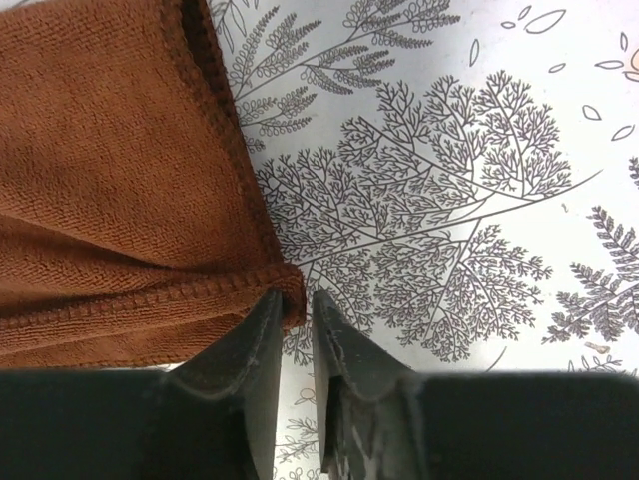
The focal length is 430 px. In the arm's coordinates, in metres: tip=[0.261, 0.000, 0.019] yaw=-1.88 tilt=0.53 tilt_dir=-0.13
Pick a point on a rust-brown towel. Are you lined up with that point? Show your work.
Rust-brown towel: at (76, 244)
Where the gripper would land: (300, 282)
Error right in the image ≈ -0.086 m
Error up in the image ≈ 0.012 m
Image right, in the arm's axes = (cos(yaw), sin(yaw)) = (cos(-1.88), sin(-1.88)) = (-0.304, -0.953)
Image up, in the arm's axes = (-sin(yaw), cos(yaw)) = (0.953, -0.304)
Move = error right * image right + error up * image up = -0.086 * (-0.304, -0.953) + 0.012 * (0.953, -0.304) = (0.038, 0.078) m
New position = tip + move = (0.261, 0.000) + (0.038, 0.078) = (0.299, 0.078) m
Distance to move = sqrt(0.038^2 + 0.078^2) = 0.087 m
Lined up (within 0.02 m)? 0.087 >= 0.02, so no
